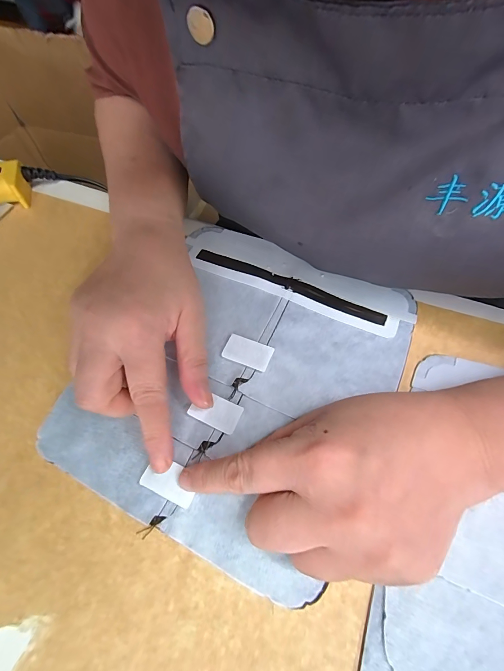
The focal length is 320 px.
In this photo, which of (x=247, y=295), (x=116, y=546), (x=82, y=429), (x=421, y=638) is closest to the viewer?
(x=421, y=638)

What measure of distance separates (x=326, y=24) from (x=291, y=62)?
3.0 cm

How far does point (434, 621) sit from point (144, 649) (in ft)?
0.461

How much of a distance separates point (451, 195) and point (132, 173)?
0.730 ft

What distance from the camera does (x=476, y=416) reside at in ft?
0.504

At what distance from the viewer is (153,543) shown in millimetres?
179

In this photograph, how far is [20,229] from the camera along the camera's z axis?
29.8cm

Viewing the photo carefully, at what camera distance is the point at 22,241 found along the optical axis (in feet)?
0.956

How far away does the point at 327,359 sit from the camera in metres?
0.223

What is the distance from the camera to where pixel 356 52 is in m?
0.133

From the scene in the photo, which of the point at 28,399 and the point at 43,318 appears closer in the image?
the point at 28,399

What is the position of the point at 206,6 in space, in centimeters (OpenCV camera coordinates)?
(-2.2, -15.7, 15.3)

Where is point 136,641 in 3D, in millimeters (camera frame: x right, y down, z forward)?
(-57, 152, 159)

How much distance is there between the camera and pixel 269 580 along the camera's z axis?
6.55 inches

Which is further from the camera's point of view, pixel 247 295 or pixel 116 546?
pixel 247 295

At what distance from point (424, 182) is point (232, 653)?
0.251 m

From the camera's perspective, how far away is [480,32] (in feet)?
0.363

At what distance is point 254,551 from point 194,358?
112 mm

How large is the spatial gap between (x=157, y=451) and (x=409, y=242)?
0.188 meters

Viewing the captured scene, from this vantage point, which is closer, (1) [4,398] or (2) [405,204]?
(2) [405,204]

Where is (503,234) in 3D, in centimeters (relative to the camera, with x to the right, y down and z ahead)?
(12.7, -5.1, 16.2)

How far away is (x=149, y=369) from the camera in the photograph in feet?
0.590

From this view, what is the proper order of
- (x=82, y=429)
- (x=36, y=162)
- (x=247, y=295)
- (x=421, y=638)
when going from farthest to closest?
(x=36, y=162)
(x=247, y=295)
(x=82, y=429)
(x=421, y=638)
